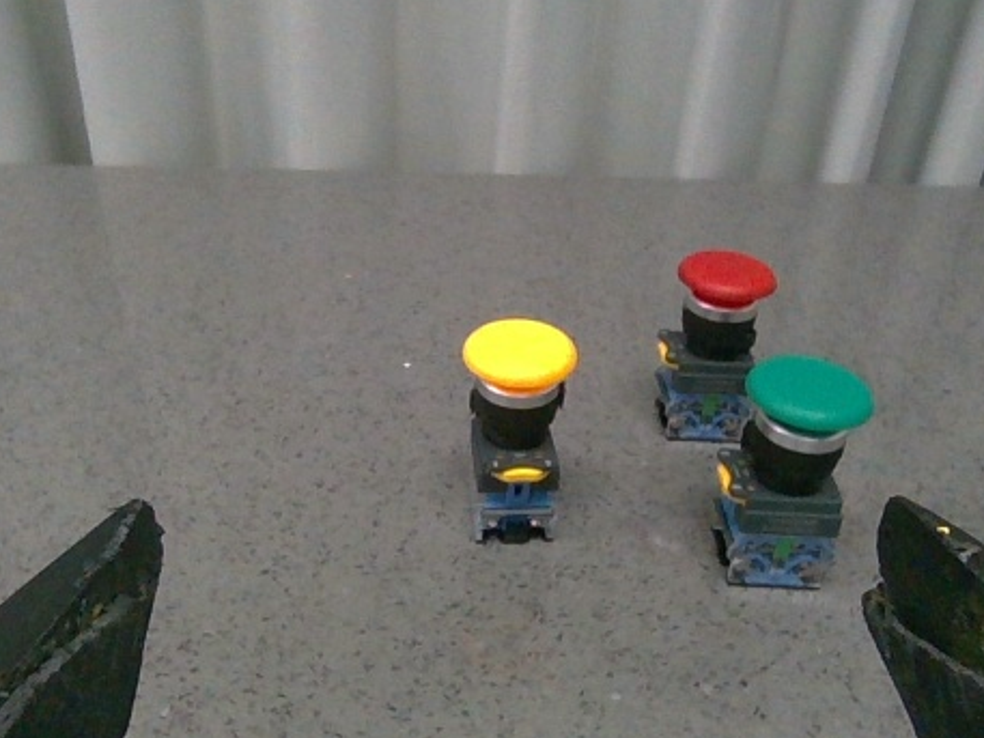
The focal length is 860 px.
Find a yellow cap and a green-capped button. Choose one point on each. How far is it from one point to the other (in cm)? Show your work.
Yellow cap: pixel (517, 353), depth ≈ 29.4 cm
Green-capped button: pixel (808, 394), depth ≈ 26.9 cm
Gap in the image plane ≈ 9.0 cm
Depth gap = 29.4 − 26.9 = 2.5 cm
Distance = √(gap in the image plane² + depth gap²) = √(9.0² + 2.5²) = 9.3 cm
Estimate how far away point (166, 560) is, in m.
0.308
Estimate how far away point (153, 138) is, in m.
0.681
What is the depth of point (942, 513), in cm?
33.3
